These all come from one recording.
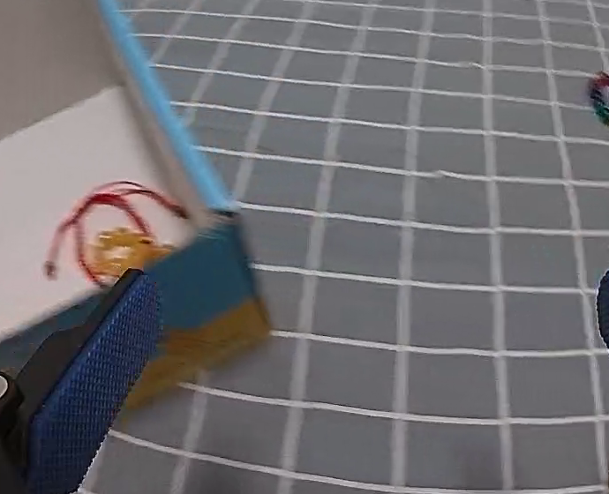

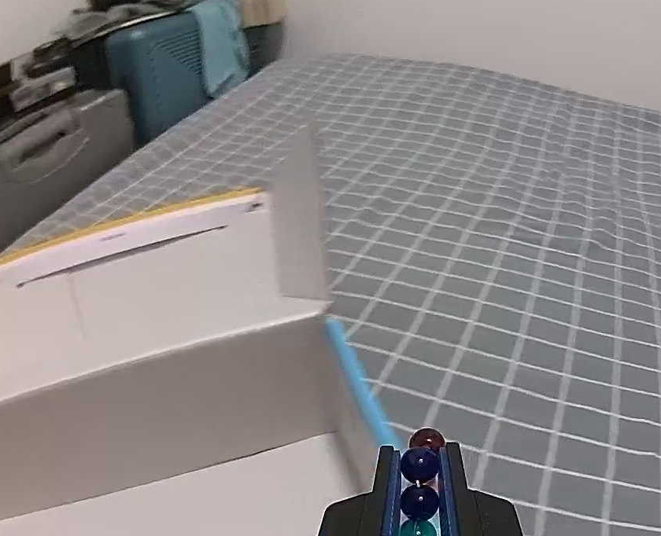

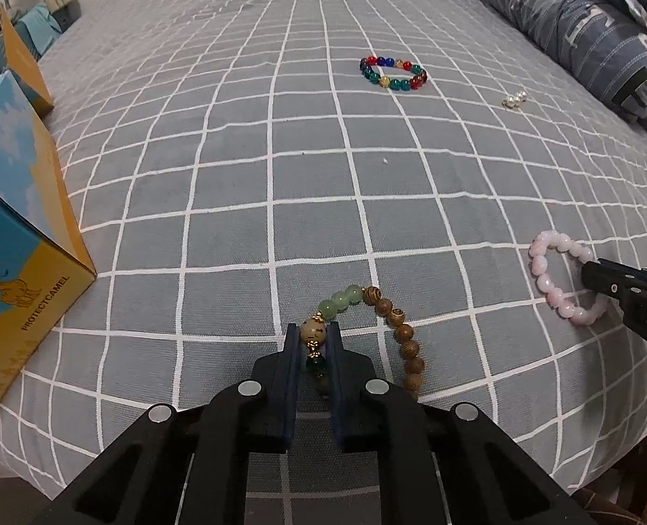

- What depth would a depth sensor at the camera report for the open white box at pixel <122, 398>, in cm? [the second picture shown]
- 27.0 cm
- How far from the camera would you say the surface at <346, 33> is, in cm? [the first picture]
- 40.0 cm
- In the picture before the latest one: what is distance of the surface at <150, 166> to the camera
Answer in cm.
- 82.2 cm
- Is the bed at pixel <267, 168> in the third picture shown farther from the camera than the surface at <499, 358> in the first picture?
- no
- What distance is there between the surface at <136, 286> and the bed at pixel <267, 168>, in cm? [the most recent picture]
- 10.4 cm
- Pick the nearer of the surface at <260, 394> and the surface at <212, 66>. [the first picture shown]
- the surface at <260, 394>
